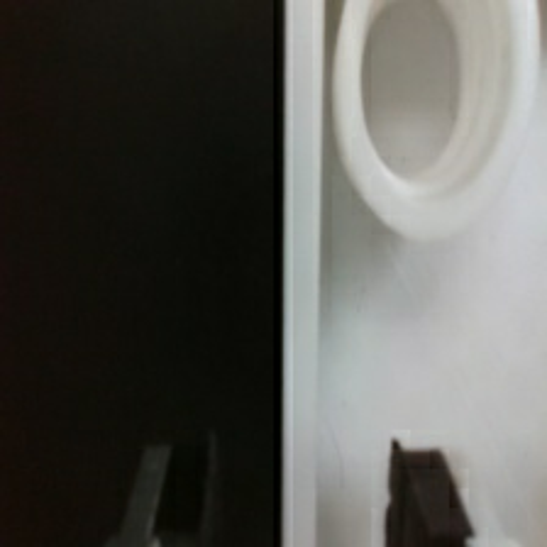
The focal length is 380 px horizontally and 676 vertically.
what is distance of the spot at pixel (257,470) to the camera
I need it in centimeters. Number only.
=> 10.4
What's the camera depth reading for the spot at pixel (387,496) in centimeters? Number only.
=> 10.1
Tell me the distance from the viewpoint to the spot at pixel (245,338). I need it in centimeters. Number only.
=> 10.1
Determine whether the spot at pixel (123,313) is positioned at a distance of less than 7 cm from the camera.
=> No.
Along the viewing direction, how far away is the spot at pixel (347,203) in centimeters? Number only.
=> 9.5
I need the actual distance from the spot at pixel (482,501) to the spot at pixel (257,470), not the on-screen one. I need it in centimeters. Number only.
=> 5.8
The spot at pixel (18,494) — depth in centimeters? Number only.
=> 11.2
